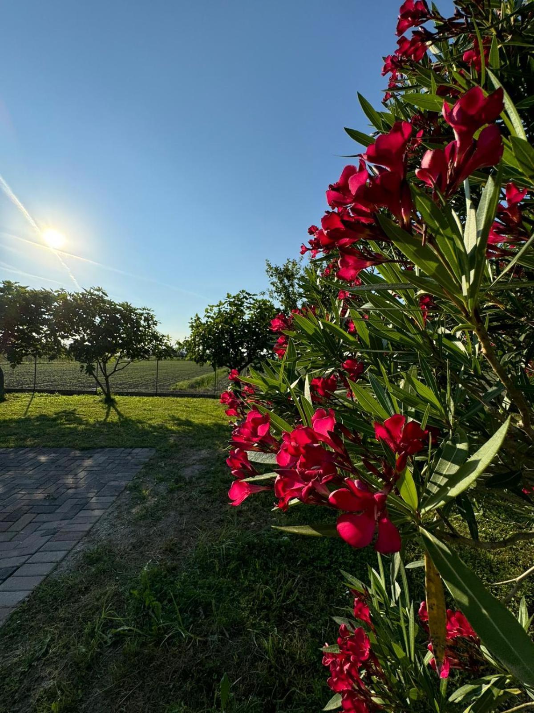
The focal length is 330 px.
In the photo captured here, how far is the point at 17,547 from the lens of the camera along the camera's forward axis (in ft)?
7.82

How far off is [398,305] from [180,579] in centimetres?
209

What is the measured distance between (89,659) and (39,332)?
890cm

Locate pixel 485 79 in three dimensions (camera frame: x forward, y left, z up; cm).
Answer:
(83, -55, 69)

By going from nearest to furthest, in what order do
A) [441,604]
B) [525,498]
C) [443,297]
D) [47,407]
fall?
[443,297], [441,604], [525,498], [47,407]

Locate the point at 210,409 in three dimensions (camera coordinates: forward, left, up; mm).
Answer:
(8008, 1368, -1272)

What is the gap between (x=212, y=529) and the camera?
2.59 meters

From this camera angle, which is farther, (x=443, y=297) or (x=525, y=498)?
(x=525, y=498)

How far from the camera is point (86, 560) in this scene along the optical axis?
7.27 ft

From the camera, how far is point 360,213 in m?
0.43

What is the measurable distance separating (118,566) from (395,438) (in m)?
2.39

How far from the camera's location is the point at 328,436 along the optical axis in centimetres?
46

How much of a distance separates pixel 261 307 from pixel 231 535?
215 inches

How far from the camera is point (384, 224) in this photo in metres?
0.38

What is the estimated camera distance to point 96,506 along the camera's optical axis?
2982mm

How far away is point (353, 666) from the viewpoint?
2.97 ft

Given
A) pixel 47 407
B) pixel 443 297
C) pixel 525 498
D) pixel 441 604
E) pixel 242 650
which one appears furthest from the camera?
pixel 47 407

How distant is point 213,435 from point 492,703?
4955mm

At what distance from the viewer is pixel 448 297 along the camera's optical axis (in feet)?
1.42

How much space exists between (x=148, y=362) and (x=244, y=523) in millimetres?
33759

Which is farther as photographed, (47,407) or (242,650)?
(47,407)

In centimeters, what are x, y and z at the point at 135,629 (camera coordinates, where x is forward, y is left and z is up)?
(165, 66, -136)

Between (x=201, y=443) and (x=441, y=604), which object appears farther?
(x=201, y=443)
